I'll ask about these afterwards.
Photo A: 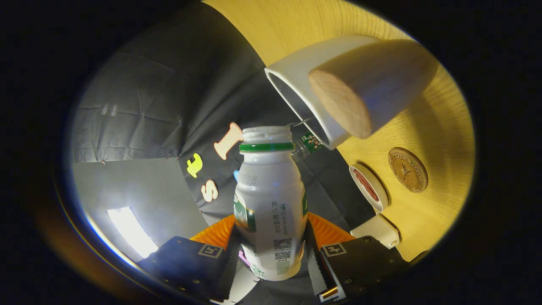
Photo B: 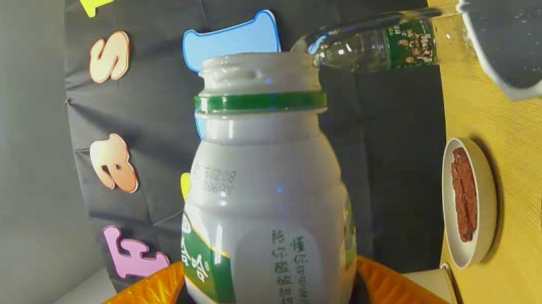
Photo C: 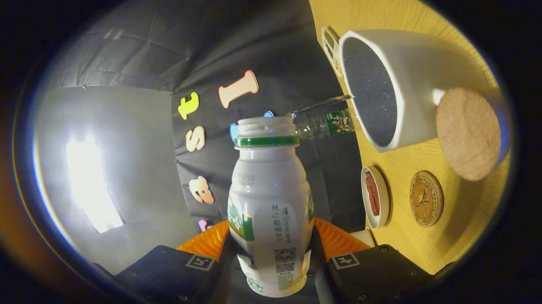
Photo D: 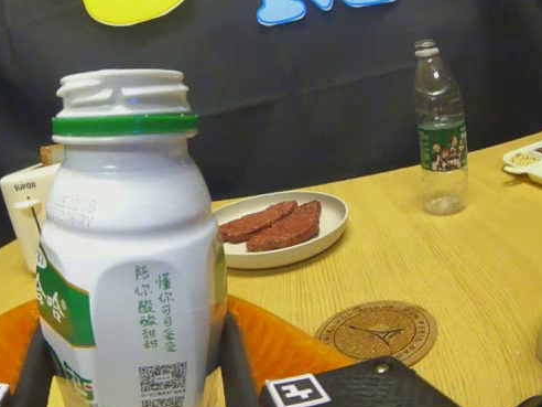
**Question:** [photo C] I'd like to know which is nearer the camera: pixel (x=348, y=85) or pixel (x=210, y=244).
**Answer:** pixel (x=210, y=244)

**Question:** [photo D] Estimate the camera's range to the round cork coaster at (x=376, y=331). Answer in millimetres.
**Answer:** 252 millimeters

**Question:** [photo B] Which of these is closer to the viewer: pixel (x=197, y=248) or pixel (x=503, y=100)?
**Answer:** pixel (x=197, y=248)

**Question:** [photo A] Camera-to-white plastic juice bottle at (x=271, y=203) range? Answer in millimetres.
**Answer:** 85 millimeters

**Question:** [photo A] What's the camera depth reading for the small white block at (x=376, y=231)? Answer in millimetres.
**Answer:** 321 millimeters

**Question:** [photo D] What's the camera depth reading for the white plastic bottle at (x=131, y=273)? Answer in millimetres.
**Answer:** 82 millimeters

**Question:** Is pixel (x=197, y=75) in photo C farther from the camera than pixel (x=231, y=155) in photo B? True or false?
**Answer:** true

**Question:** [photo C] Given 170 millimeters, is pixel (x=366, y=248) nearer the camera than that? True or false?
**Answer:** true

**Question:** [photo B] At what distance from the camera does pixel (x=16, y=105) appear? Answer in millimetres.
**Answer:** 1212 millimeters

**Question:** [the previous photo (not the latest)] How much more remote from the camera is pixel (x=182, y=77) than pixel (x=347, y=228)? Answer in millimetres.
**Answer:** 485 millimeters

